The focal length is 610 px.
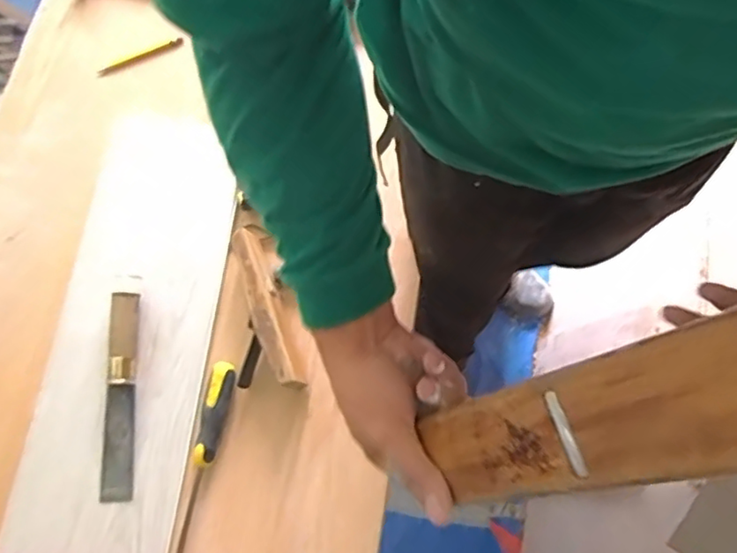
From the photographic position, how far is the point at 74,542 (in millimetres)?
658

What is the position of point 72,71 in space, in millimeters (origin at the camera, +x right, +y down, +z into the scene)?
(-410, -283, 862)

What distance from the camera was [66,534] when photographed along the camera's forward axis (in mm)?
661

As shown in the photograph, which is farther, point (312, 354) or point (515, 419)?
point (312, 354)

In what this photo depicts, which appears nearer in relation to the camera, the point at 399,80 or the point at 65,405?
the point at 399,80

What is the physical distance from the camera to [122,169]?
78.6 cm

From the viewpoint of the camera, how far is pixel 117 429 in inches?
27.21

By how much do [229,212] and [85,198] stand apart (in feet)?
0.698

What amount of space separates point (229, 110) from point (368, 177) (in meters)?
0.102

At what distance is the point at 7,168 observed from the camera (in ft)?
2.662

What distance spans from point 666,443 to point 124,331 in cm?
60.0

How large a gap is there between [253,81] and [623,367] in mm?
252

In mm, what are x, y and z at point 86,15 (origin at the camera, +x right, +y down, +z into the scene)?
(-403, -373, 890)

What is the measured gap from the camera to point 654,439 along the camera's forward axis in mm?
271

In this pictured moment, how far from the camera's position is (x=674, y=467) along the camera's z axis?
265 mm

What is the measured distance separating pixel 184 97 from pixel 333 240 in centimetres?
52.6

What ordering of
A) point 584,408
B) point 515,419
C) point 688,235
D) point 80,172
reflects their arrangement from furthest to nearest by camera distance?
point 688,235, point 80,172, point 515,419, point 584,408

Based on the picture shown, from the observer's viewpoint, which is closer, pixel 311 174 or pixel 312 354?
pixel 311 174

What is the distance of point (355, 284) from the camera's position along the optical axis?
1.400ft

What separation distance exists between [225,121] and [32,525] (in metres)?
0.540

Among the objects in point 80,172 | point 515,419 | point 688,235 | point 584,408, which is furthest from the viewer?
point 688,235

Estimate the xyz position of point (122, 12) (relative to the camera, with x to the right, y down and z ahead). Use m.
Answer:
(-0.354, -0.378, 0.892)

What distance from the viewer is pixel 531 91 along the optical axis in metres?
0.385
